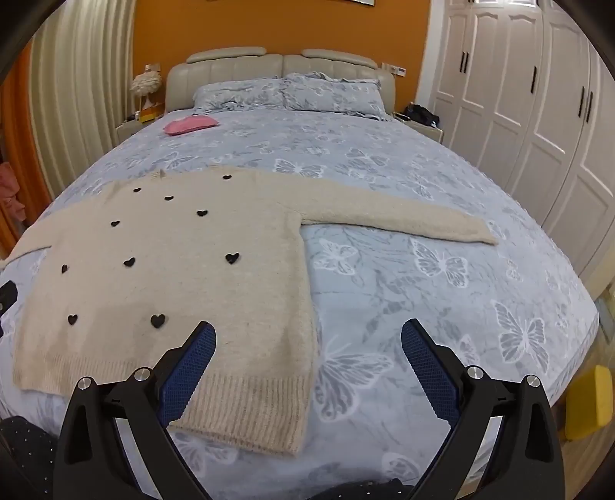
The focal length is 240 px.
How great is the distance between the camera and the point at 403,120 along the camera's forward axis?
1660mm

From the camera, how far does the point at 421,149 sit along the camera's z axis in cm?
87.8

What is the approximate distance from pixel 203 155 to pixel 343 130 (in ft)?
2.06

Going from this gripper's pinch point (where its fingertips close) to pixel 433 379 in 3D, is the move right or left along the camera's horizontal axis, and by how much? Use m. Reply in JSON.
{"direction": "right", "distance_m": 0.045}

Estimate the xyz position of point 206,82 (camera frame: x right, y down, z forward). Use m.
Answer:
(-0.746, -1.293, 1.266)

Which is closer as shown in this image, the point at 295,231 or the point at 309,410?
the point at 309,410

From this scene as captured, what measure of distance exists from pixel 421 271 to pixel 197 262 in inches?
12.49

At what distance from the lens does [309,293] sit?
268 millimetres

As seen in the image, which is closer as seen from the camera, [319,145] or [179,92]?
[319,145]

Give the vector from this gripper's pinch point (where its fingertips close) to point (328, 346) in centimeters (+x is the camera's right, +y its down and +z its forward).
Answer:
(1.9, 5.4, 10.6)

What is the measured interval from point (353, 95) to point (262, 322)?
1.54 metres

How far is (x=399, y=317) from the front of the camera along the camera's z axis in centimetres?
26.8

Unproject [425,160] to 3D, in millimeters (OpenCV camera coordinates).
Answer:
(439, -372, 766)

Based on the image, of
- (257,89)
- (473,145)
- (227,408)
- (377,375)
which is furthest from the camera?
(473,145)

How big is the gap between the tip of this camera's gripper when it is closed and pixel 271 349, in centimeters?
10.9

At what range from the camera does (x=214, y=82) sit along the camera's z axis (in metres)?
1.28

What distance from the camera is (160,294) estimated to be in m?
0.25

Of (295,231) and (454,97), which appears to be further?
(454,97)

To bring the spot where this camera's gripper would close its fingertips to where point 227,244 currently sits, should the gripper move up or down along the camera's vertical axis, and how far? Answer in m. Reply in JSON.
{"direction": "up", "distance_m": 0.058}

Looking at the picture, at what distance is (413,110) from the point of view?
5.987ft

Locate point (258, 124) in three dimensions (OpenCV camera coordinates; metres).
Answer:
(-0.220, -0.593, 0.912)

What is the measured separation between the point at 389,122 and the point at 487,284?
4.527ft

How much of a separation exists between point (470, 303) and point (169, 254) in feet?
1.45

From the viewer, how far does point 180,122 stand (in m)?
0.81

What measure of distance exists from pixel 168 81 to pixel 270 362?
2073mm

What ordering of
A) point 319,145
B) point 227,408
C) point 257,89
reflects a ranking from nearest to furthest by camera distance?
point 227,408 < point 319,145 < point 257,89

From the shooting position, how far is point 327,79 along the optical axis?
50.89 inches
